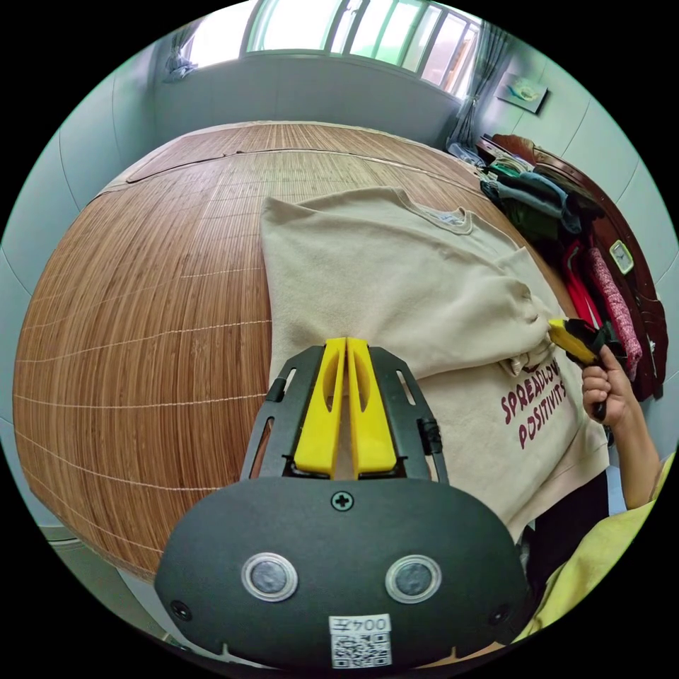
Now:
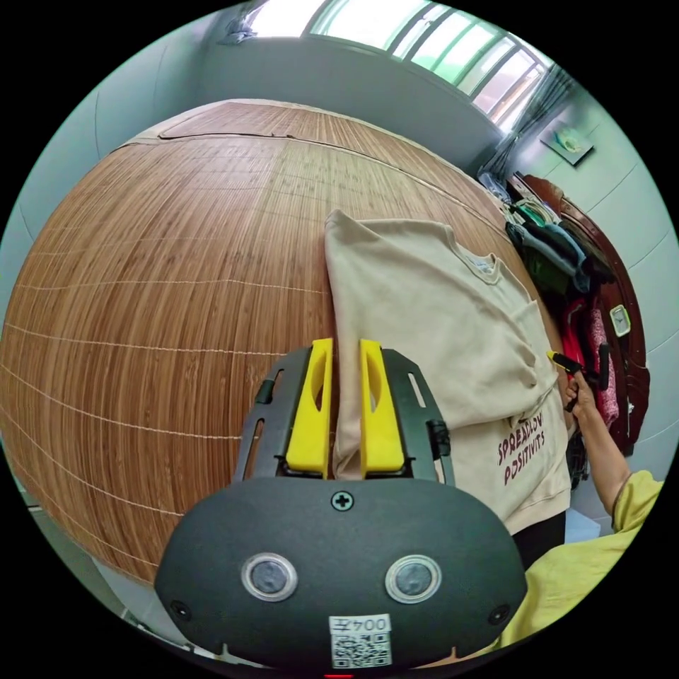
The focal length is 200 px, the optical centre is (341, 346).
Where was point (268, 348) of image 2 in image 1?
[210, 322]
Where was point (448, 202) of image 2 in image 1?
[406, 172]
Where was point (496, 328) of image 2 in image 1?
[471, 272]
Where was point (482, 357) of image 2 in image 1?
[453, 300]
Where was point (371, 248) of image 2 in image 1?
[307, 222]
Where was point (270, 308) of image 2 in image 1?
[212, 290]
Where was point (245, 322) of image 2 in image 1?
[192, 306]
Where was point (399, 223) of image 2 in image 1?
[340, 195]
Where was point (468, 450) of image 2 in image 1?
[455, 405]
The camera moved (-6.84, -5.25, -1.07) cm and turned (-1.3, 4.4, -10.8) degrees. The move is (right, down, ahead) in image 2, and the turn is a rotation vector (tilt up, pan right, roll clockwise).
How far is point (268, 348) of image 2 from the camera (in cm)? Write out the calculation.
Match in image 1: (210, 322)
Lens distortion: too large to triangulate
Depth ≈ 16.6 cm
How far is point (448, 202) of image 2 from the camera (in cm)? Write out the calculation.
Match in image 1: (406, 172)
Lens distortion: too large to triangulate
Depth ≈ 45.8 cm
